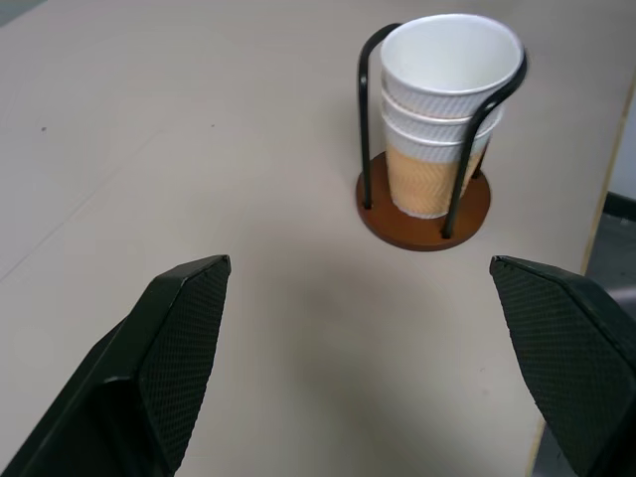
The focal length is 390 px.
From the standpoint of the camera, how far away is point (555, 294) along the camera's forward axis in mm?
77

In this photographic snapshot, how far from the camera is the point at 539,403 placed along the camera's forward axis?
8.2cm

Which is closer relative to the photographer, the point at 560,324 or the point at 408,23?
the point at 560,324

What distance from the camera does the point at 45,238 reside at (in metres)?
0.341

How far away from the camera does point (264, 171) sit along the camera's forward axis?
347 mm

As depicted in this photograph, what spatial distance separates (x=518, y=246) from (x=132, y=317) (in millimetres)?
273

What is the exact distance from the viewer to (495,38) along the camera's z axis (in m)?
0.215

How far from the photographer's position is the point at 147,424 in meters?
0.061

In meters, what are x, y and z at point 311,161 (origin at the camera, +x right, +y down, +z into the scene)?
(-0.006, -0.070, 0.346)

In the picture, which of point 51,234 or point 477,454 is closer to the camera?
point 477,454

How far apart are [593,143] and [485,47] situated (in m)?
0.167

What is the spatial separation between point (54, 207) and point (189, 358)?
0.366 meters

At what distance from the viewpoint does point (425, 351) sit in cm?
24.6

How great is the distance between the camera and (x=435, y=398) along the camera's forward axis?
0.230 meters

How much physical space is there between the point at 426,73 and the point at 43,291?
331 mm

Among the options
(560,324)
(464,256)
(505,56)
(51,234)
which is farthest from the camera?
(51,234)

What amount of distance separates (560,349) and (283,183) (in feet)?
0.925

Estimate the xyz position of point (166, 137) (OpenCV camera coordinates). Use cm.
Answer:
(-15.2, -10.3, 39.0)

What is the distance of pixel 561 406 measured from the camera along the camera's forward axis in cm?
7.4

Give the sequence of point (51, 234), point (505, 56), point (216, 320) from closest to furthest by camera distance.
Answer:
point (216, 320)
point (505, 56)
point (51, 234)

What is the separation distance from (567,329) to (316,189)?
0.267 m

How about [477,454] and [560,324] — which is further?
[477,454]

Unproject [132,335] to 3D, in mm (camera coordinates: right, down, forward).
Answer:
(-30, 16, 64)
